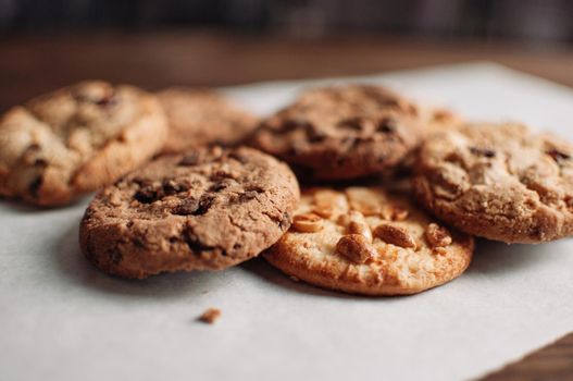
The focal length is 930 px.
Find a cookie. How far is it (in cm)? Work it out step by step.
Location: (190, 212)
Edge pixels: (79, 238), (297, 186)
Span in the image = √((297 − 79)² + (238 − 186)²) = 224 px
Actual span ≈ 6.6 cm
Depth = focal length × actual span / span in the image = 930 × 6.6 / 224 = 27.4 cm
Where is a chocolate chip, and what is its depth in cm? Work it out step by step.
Location: (195, 206)
Edge pixels: (172, 212), (213, 200)
Span in the image = √((213 − 172)² + (212 − 200)²) = 43 px
Actual span ≈ 1.3 cm
Depth = focal length × actual span / span in the image = 930 × 1.3 / 43 = 28.1 cm
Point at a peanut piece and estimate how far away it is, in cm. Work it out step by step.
Location: (395, 235)
Edge pixels: (374, 229), (415, 244)
Span in the image = √((415 − 374)² + (244 − 229)²) = 44 px
Actual span ≈ 1.3 cm
Depth = focal length × actual span / span in the image = 930 × 1.3 / 44 = 27.5 cm
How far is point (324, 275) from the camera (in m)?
0.27
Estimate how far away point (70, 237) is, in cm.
29.8
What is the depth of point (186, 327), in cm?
25.7
